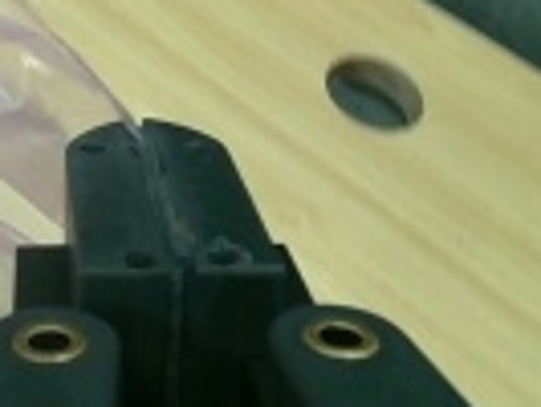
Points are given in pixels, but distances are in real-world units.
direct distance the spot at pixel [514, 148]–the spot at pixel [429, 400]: 41 cm.
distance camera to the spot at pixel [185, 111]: 41 cm.
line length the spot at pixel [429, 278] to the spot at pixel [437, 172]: 6 cm.
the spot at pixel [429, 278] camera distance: 40 cm.
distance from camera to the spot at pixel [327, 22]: 48 cm.
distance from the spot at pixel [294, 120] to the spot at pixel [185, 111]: 5 cm.
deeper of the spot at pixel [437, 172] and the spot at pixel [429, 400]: The spot at pixel [437, 172].
